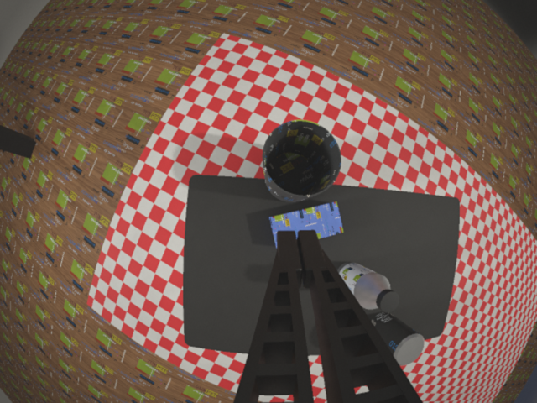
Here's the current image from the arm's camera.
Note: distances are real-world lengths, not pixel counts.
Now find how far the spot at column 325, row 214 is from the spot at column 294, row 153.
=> 0.127 meters
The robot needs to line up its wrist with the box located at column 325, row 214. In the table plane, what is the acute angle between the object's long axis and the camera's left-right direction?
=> 13 deg
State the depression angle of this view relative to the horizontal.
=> 86 deg
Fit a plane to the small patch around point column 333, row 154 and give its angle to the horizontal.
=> 89 deg
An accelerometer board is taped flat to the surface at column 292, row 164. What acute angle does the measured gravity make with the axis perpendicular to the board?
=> 0 deg
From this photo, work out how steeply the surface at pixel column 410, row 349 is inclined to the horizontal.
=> 0 deg
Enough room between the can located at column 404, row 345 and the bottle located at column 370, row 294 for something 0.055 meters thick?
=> yes
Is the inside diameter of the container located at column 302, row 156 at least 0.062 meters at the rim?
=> yes
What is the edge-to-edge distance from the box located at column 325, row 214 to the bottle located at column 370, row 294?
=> 0.064 meters
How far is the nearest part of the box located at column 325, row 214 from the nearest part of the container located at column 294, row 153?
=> 0.015 meters
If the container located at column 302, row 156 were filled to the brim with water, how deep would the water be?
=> 0.138 meters
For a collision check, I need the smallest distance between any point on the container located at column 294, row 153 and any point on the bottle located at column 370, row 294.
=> 0.143 meters
